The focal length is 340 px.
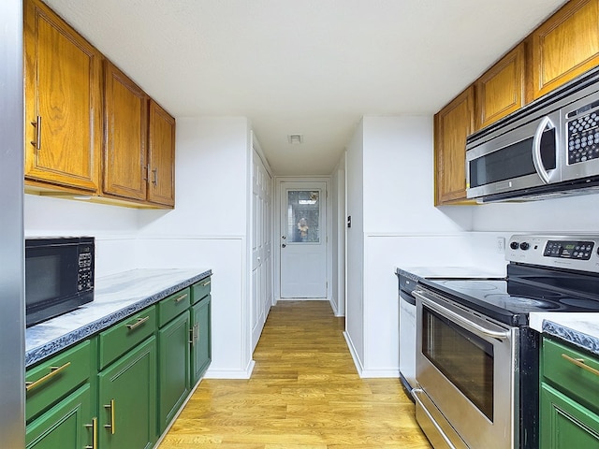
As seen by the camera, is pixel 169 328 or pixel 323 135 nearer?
pixel 169 328

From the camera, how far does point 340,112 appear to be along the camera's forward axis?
270 cm

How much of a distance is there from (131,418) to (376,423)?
1396 millimetres

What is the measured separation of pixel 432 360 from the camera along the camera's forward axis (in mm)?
1870

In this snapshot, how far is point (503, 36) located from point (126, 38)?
71.5 inches

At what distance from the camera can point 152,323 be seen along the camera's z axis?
5.74 feet

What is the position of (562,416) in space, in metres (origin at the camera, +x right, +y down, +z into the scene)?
(0.79, 0.58, 1.04)

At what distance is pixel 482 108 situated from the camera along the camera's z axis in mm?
2102

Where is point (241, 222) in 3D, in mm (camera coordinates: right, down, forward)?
(-470, -19, 2811)

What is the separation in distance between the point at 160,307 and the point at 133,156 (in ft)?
3.19

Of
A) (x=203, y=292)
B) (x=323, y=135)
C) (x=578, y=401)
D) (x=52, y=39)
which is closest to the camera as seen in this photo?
(x=578, y=401)

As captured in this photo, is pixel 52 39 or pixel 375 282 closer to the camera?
pixel 52 39

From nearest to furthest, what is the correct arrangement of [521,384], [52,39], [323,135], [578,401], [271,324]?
[578,401] < [521,384] < [52,39] < [323,135] < [271,324]

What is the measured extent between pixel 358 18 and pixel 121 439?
6.71 feet

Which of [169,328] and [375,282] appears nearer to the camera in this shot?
[169,328]

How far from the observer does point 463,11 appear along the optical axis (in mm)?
1463

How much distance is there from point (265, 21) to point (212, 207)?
160cm

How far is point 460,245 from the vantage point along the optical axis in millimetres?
2781

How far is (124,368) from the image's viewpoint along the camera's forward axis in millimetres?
1458

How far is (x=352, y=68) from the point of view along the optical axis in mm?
1961

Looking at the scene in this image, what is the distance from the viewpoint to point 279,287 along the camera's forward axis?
18.7ft

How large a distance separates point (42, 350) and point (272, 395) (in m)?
1.79

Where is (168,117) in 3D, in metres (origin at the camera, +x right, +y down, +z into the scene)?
(-1.03, -0.84, 2.71)
